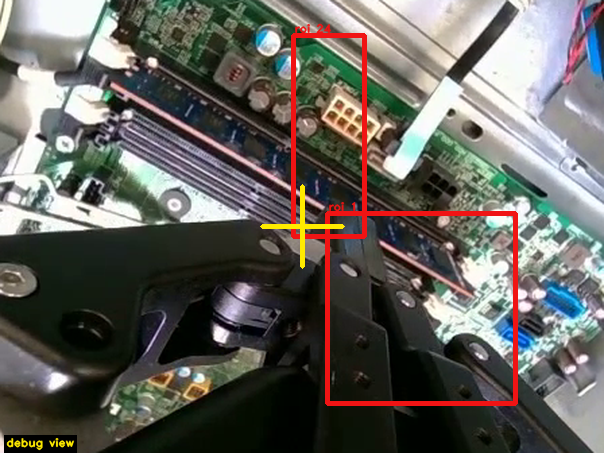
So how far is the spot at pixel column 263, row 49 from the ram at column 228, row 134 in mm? 31
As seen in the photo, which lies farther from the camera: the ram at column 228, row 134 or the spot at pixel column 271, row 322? ram at column 228, row 134
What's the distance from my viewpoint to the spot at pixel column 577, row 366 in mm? 243
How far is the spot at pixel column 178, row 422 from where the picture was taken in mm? 69
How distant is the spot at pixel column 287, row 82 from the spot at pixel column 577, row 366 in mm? 187
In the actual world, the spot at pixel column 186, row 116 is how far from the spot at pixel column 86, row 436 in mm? 110
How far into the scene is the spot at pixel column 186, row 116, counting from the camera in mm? 159
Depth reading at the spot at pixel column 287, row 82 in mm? 185
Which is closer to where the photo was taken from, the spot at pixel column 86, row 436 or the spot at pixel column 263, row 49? spot at pixel column 86, row 436
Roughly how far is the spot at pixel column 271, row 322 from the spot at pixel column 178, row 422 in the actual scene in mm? 42
